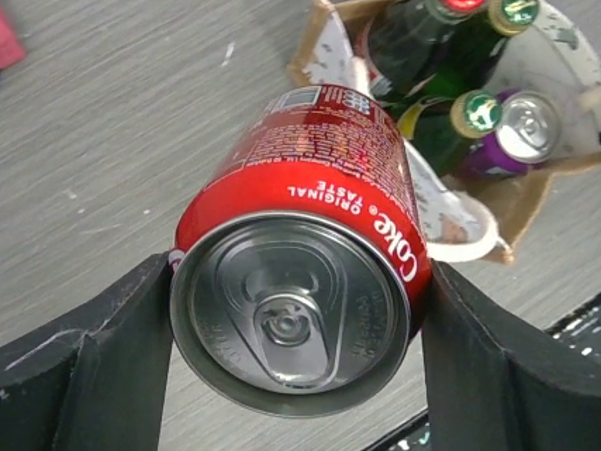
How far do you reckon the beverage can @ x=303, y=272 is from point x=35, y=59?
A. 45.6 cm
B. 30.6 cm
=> A
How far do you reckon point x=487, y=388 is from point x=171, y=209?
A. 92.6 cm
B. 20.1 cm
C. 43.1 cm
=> C
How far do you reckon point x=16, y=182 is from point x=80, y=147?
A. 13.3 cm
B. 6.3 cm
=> B
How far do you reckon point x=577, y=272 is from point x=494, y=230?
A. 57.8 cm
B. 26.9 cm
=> B
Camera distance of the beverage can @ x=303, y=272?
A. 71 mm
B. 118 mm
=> B
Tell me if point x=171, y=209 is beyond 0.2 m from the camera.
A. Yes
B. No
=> A
